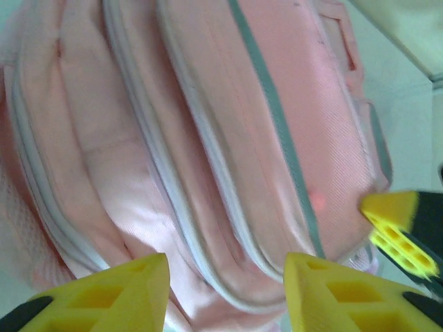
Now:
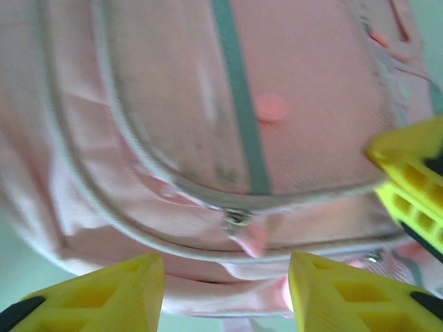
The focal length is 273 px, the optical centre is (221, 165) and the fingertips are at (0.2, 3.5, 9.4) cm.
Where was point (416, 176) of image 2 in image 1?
[393, 233]
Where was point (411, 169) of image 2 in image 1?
[391, 230]
